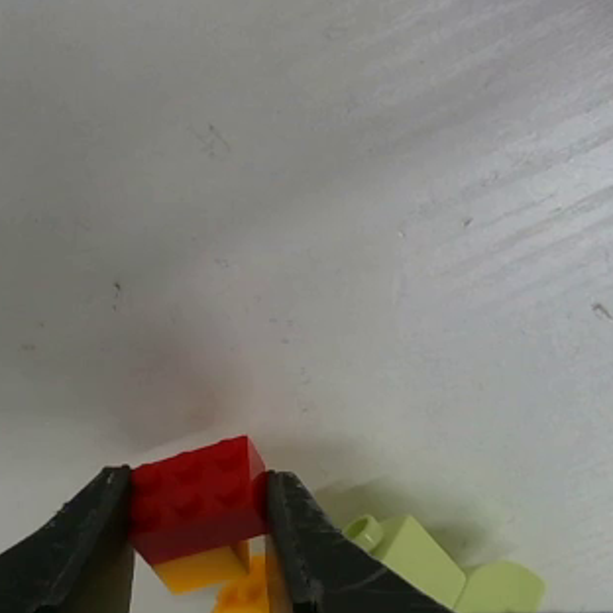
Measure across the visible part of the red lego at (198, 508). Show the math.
True size ≈ 1.7 cm
Edges: (184, 455), (209, 548)
Size in pixels = sqrt((209 - 184)^2 + (548 - 455)^2) = 96 px
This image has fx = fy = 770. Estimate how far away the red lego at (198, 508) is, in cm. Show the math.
Depth = focal length * true size / size in pixels = 770 * 1.7 / 96 = 13.6 cm
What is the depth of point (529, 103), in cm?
12.7
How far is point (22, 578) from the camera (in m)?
0.091
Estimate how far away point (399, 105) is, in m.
0.128
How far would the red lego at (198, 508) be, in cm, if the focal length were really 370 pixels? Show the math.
Depth = focal length * true size / size in pixels = 370 * 1.7 / 96 = 6.6 cm
